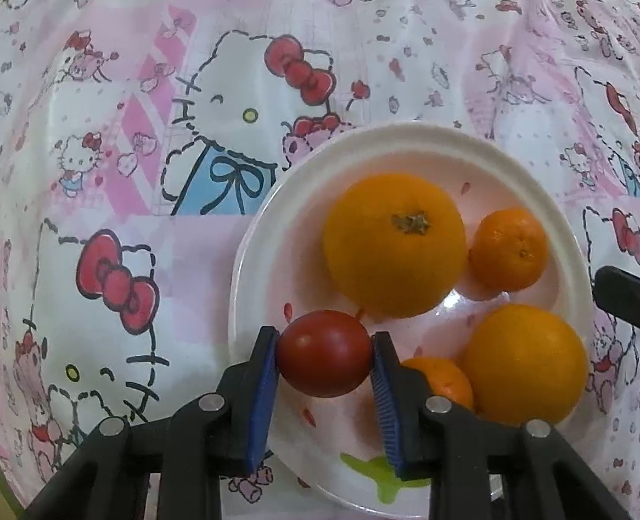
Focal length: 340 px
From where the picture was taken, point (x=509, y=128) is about 19.4cm away.
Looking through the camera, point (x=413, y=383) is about 8.8cm away.
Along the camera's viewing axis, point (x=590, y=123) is 20.1cm out.
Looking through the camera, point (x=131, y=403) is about 11.7cm away.
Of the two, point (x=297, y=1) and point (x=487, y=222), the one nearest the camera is point (x=487, y=222).
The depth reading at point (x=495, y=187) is 17.4cm.
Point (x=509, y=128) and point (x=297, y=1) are 18.0cm apart.
